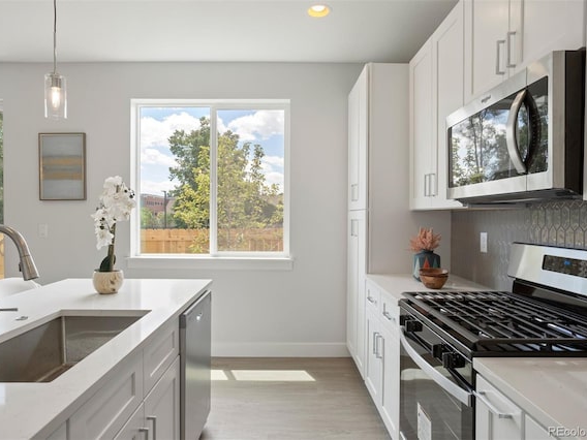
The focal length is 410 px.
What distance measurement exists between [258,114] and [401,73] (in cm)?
143

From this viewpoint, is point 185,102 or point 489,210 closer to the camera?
point 489,210

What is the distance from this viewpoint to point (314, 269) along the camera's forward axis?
11.9 feet

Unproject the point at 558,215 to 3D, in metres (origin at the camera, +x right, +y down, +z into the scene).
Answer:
(1.15, -0.02, 1.79)

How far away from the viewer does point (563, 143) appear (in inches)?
49.2

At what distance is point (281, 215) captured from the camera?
377 centimetres

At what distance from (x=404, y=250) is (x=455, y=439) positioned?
5.43 feet

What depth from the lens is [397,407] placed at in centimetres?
203

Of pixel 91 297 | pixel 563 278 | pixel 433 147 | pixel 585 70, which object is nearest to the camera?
pixel 585 70

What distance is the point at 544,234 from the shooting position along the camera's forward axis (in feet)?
6.20

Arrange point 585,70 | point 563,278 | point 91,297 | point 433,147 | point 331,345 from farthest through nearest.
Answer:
point 331,345 → point 433,147 → point 91,297 → point 563,278 → point 585,70

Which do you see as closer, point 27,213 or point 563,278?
point 563,278

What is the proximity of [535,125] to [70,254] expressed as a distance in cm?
366

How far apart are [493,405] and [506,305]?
785mm

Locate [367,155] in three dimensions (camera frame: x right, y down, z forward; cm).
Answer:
(51, -45, 285)

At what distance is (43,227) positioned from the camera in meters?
3.63

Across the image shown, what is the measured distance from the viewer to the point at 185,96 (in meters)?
3.61

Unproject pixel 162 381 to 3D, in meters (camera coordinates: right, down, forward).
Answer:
(-0.51, 0.63, 1.59)

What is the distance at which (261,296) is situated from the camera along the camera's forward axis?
364 centimetres

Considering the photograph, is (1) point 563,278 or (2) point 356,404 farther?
(2) point 356,404

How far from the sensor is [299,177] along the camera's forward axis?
3635mm

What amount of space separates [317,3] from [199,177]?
1.82 metres

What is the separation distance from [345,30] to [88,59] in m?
2.22
